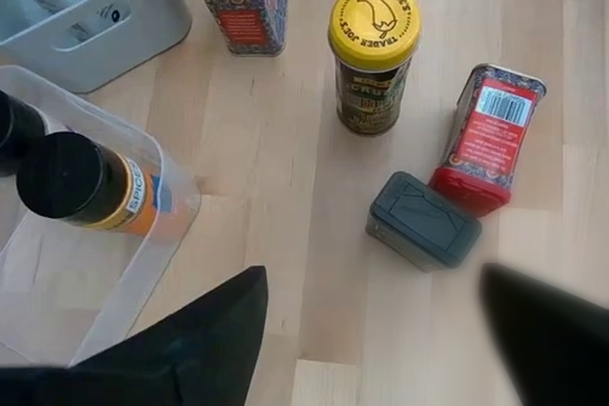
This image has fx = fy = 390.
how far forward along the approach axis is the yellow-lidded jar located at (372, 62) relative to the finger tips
12.7 cm or so.
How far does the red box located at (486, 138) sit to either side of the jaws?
Roughly 8.0 cm right.
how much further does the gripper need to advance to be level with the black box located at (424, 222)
Around 10.5 cm to go.
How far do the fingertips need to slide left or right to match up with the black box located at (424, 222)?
Probably 3.8 cm right.
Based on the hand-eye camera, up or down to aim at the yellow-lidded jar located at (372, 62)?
Camera frame says up.
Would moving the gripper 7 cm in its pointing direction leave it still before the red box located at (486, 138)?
yes
